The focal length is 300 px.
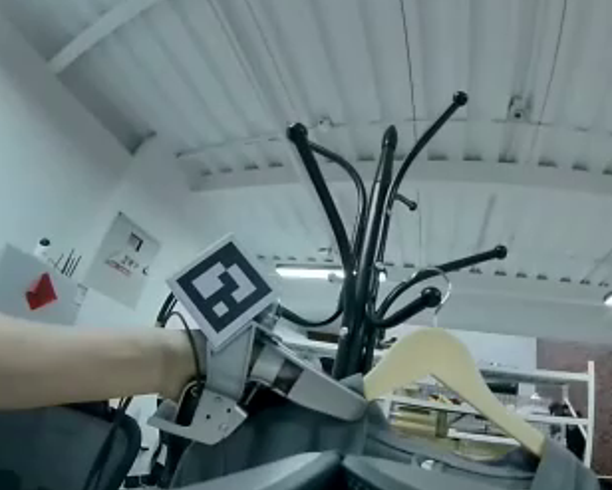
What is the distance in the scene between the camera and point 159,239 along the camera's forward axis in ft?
7.655

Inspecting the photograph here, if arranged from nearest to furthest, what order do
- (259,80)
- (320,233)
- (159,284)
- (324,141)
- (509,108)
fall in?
1. (509,108)
2. (259,80)
3. (324,141)
4. (159,284)
5. (320,233)

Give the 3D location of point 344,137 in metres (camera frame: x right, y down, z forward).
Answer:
(0.243, -0.706, 1.954)

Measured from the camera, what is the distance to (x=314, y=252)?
11.153 ft

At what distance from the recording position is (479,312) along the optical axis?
2936 mm

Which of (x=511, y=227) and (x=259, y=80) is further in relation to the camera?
(x=511, y=227)

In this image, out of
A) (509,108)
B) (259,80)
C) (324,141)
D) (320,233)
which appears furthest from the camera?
(320,233)

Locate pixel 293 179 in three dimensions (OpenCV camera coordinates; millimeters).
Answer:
(-96, -482, 2231)

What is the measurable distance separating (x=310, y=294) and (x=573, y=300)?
9.980 ft

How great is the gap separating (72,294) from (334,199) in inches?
76.53

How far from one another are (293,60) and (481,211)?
165.9cm

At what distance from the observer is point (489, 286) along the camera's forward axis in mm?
2690

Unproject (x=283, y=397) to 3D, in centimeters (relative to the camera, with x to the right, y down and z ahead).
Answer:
(-2.0, 12.2, 22.0)

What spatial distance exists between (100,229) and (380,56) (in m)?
1.966

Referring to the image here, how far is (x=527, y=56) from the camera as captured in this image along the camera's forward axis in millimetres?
1133

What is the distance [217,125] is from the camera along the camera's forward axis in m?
2.142

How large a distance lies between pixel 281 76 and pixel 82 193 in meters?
1.531

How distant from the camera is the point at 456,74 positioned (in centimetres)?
136.6

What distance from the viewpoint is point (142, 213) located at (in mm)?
2176

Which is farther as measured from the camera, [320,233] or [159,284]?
[320,233]

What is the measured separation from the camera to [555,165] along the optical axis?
1528 millimetres

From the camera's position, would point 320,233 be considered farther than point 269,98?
Yes

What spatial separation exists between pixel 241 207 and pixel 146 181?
0.954m
